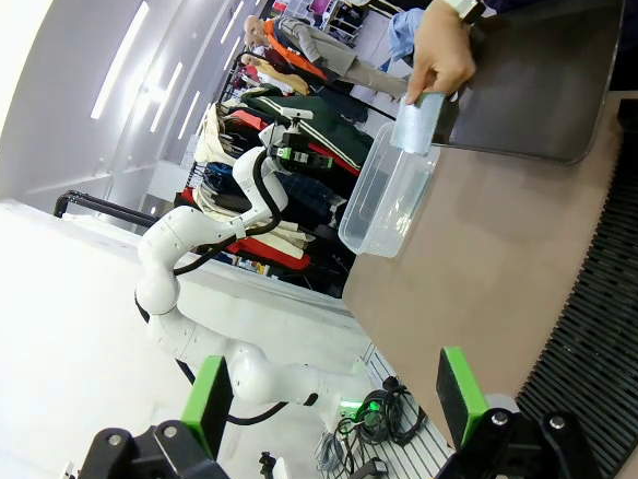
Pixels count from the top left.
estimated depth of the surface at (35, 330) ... 181 cm.
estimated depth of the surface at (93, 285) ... 184 cm.
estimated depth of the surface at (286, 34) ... 298 cm.
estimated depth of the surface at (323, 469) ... 110 cm.
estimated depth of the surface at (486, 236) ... 64 cm.
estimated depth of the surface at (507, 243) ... 58 cm.
